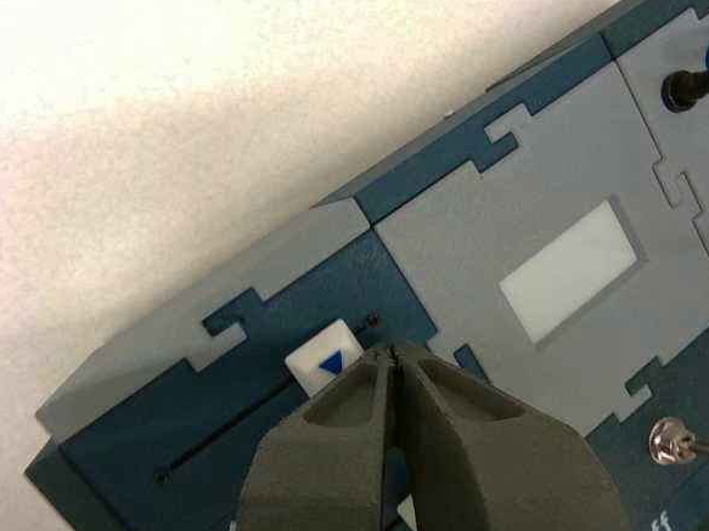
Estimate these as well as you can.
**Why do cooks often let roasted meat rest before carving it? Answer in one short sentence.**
Resting helps the meat keep more of its juices when it is cut.

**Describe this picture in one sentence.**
A pair of dark gripper fingers is over a blue and grey panel with a white knob in a slot, a pale rectangular window and some plugs or sockets, all on a light surface.

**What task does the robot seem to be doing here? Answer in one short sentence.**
It seems to be moving the slider on a task board.

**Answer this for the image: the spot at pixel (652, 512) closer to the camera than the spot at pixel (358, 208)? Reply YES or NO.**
NO

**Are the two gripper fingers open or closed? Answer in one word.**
Closed

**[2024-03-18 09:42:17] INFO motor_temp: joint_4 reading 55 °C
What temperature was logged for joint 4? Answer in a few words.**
55 °C

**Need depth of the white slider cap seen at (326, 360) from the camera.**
140 mm

